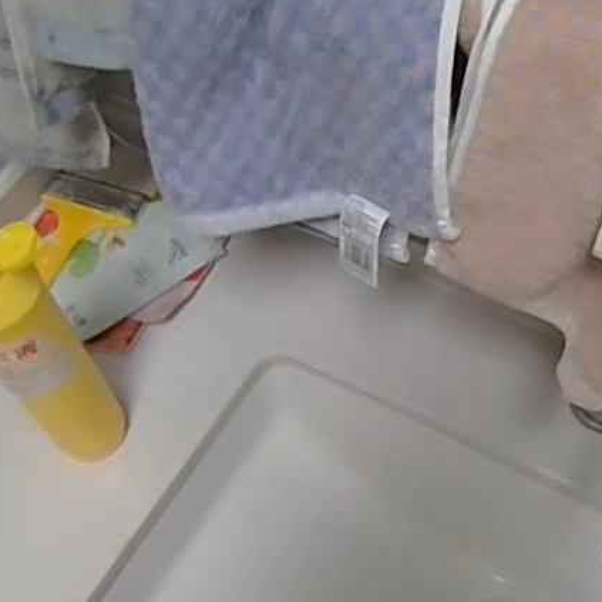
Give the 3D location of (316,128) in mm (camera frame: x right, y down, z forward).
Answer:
(9, -86, 412)

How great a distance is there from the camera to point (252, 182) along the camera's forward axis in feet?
1.45

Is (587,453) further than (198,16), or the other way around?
(587,453)

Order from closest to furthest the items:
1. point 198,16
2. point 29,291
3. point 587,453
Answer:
point 198,16
point 29,291
point 587,453

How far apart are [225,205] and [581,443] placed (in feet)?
1.08

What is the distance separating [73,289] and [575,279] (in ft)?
1.40

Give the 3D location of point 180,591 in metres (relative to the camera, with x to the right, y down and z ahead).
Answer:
(-0.096, 0.234, 0.632)

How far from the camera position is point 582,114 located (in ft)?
1.07

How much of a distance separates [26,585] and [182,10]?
0.45 m

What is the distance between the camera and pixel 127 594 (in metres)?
0.59

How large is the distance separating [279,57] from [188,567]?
1.375 feet

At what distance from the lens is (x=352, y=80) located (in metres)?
0.38

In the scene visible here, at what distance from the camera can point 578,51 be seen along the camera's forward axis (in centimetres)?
31.4

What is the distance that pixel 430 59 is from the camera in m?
0.34

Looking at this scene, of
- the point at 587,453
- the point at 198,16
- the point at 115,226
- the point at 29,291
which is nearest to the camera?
the point at 198,16

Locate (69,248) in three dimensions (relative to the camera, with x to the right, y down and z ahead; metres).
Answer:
(-0.195, -0.043, 0.696)

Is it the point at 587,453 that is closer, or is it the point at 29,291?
the point at 29,291

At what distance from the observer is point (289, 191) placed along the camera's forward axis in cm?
44.5

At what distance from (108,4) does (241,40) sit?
0.254ft

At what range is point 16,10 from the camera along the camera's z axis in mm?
450

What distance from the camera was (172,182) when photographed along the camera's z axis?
453mm

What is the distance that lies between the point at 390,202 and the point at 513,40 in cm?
10.6

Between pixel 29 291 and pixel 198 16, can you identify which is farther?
pixel 29 291
